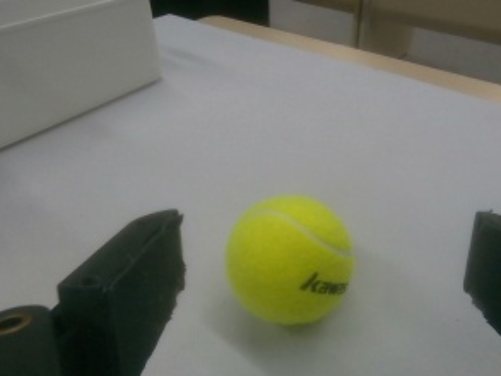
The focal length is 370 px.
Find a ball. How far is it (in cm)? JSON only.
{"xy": [289, 258], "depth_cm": 16.9}
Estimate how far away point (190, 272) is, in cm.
23.7
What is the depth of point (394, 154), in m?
0.327
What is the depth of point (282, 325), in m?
0.210
